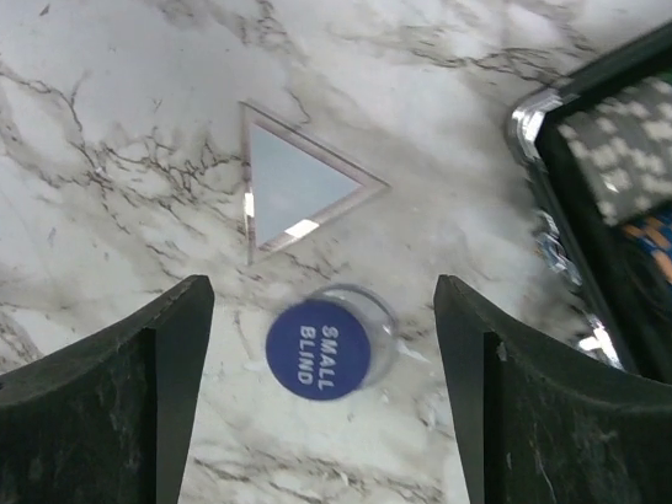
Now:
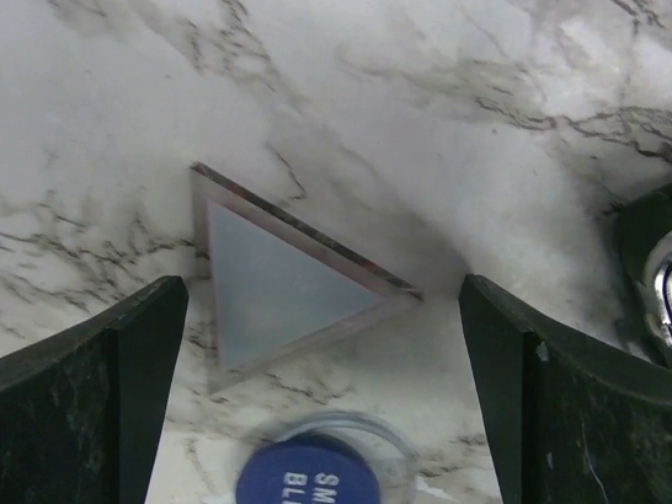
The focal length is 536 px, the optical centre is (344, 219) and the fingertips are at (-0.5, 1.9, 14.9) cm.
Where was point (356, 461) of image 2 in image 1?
[350, 317]
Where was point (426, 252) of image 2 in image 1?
[389, 155]
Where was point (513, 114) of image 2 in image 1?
[437, 58]
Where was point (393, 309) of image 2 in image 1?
[370, 191]
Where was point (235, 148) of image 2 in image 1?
[267, 91]
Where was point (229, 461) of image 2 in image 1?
[262, 328]
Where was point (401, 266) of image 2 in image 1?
[374, 165]
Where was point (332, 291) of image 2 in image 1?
[330, 183]
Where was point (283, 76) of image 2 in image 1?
[295, 44]
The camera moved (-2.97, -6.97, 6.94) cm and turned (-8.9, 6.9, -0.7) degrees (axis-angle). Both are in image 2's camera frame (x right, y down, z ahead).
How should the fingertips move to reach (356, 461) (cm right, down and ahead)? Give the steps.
Match in image 1: (350, 317)
Lens distortion: small
Corrected for the turn = (350, 317) rotated by (8.9, -6.9, 0.7) degrees = (285, 233)
Shift in y = 233 - 461 = -228 px
Pixels from centre = 233 - 219 = 14 px
Depth = (focal length · move down - pixels from centre · move ahead) / shift = (536 · (-6.97) - 14 · 6.94) / (-228) = (-3735.92 - 97.16) / (-228) = -3833.08 / (-228) = 16.8 cm
Right of the camera = (x - centre x) · depth / focal length = (356 - 344) · 16.8 / 536 = 0.4 cm
Down from the camera = (y - centre y) · depth / focal length = (461 - 219) · 16.8 / 536 = 7.6 cm
Offset = (right, down, depth) - fingertips = (0.4, 7.6, 16.8) - (-0.5, 1.9, 14.9) = (0.9, 5.7, 1.9) cm
If I closed now, would that point be between the fingertips? no
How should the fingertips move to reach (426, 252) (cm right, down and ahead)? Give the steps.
Match in image 1: (389, 155)
Lens distortion: small
Corrected for the turn = (389, 155) rotated by (8.9, -6.9, 0.7) degrees = (326, 69)
Shift in y = 69 - 252 = -183 px
Pixels from centre = 69 - 219 = -150 px
Depth = (focal length · move down - pixels from centre · move ahead) / shift = (536 · (-6.97) - (-150) · 6.94) / (-183) = (-3735.92 - (-1041)) / (-183) = -2694.92 / (-183) = 14.7 cm
Right of the camera = (x - centre x) · depth / focal length = (426 - 344) · 14.7 / 536 = 2.2 cm
Down from the camera = (y - centre y) · depth / focal length = (252 - 219) · 14.7 / 536 = 0.9 cm
Offset = (right, down, depth) - fingertips = (2.2, 0.9, 14.7) - (-0.5, 1.9, 14.9) = (2.7, -1.0, -0.2) cm
If I closed now, would that point be between the fingertips? maybe
